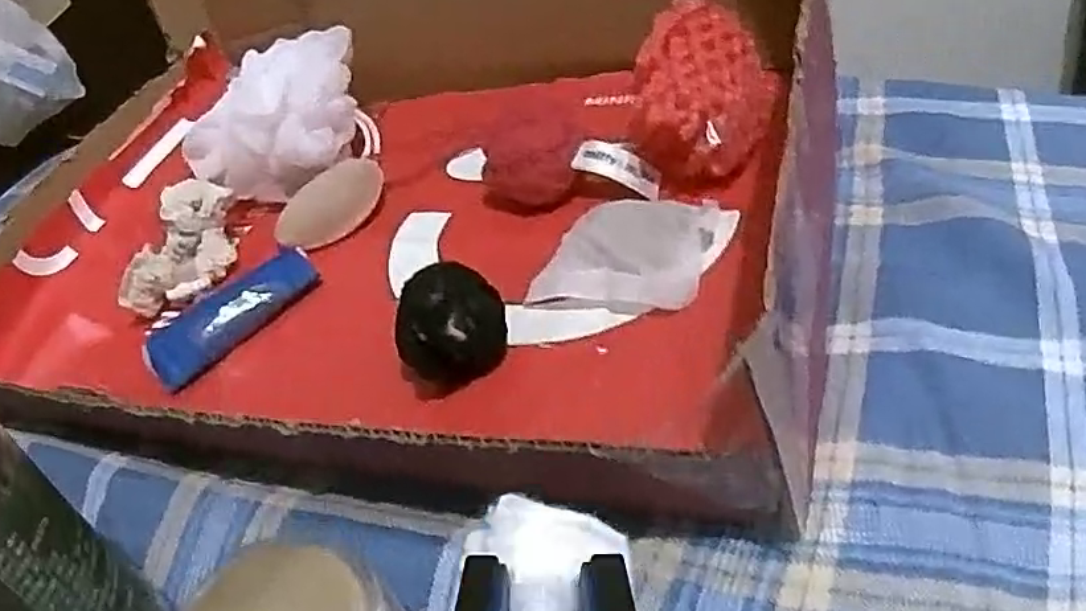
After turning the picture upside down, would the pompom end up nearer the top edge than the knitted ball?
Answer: Yes.
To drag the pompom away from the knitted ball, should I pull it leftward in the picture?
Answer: Yes.
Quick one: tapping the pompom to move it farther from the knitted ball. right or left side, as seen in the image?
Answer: Right.
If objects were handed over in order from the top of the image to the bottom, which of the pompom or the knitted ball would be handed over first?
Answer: The knitted ball.
